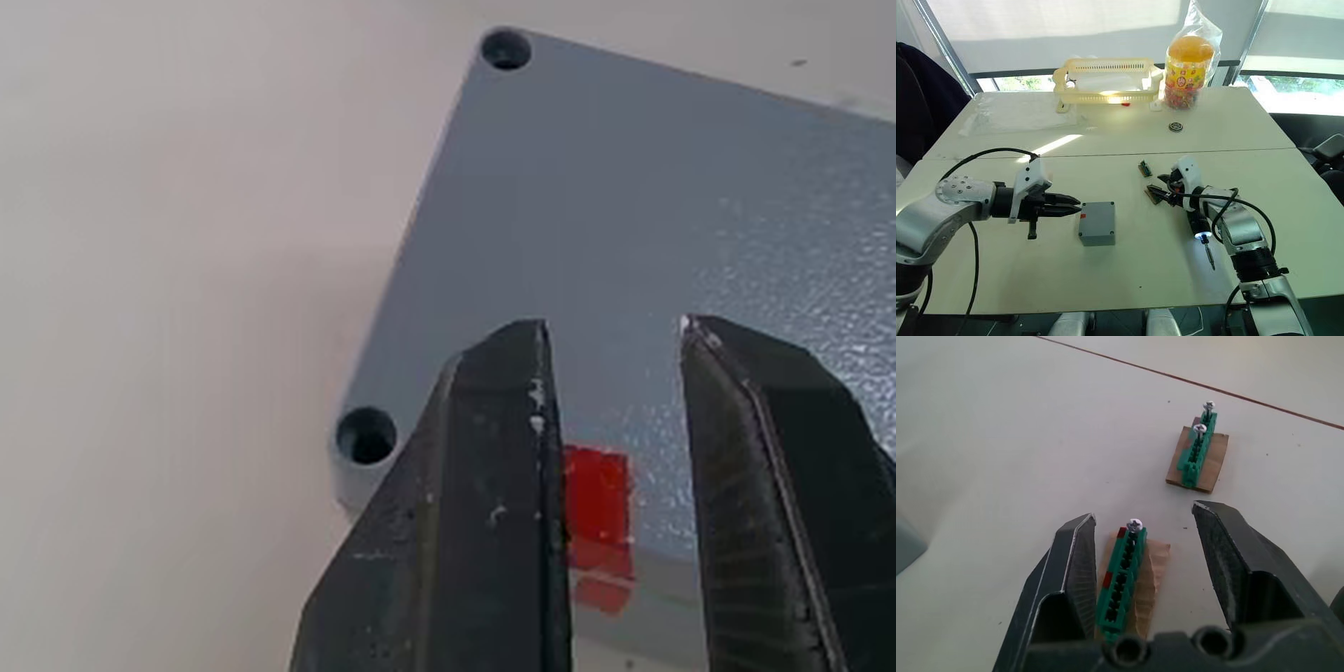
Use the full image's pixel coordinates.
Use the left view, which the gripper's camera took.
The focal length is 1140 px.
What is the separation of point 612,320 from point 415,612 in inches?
3.47

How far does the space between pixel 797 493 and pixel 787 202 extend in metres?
0.092

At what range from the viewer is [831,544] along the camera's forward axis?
2.60 inches

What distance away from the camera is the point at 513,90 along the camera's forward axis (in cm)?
16.1

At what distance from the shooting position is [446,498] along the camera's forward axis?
7.0 centimetres

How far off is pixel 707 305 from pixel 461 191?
37mm

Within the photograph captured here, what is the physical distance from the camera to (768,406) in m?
0.076

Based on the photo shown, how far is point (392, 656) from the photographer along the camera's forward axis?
0.064 m

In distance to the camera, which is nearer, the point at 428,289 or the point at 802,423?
the point at 802,423

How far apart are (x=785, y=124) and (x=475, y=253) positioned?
0.049m

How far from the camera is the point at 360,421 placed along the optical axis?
142 mm

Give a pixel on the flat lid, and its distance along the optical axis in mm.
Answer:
(713, 240), 152 mm

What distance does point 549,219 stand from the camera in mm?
153

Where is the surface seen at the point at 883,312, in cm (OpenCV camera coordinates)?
(5.8, -0.3, 14.6)

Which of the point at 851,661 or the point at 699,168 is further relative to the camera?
the point at 699,168

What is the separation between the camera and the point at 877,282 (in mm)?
148

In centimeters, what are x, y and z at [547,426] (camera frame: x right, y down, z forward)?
(0.7, 0.6, 7.7)
